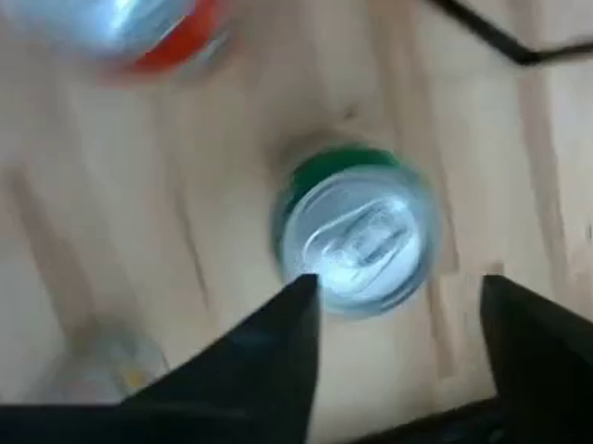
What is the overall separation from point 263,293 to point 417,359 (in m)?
0.108

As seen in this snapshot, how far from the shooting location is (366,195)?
17.2cm

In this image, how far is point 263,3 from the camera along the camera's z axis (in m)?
0.270

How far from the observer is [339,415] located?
326 mm

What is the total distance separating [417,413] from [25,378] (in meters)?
0.239

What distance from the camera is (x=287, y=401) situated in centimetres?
7.8

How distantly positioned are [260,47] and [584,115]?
19.7 cm

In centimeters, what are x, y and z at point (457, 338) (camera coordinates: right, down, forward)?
(10.5, 7.5, 31.7)

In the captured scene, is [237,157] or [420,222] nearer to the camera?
[420,222]

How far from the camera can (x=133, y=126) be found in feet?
0.931

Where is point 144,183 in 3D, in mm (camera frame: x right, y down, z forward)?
(-82, -21, 291)

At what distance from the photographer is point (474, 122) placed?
0.286 m

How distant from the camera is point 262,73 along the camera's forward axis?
278 millimetres

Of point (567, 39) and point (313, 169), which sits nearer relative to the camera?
point (313, 169)

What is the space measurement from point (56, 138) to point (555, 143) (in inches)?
11.19

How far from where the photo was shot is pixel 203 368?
6.9 centimetres

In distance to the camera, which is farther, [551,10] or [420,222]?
[551,10]

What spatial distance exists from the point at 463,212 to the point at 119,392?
21.1cm

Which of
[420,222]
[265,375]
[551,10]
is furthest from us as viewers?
[551,10]

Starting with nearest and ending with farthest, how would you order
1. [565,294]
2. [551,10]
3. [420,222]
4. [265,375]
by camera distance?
[265,375], [420,222], [551,10], [565,294]

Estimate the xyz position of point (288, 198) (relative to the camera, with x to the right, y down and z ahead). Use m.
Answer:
(-0.002, -0.008, 0.181)

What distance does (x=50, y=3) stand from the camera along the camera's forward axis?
157mm

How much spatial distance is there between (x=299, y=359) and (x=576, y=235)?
284mm
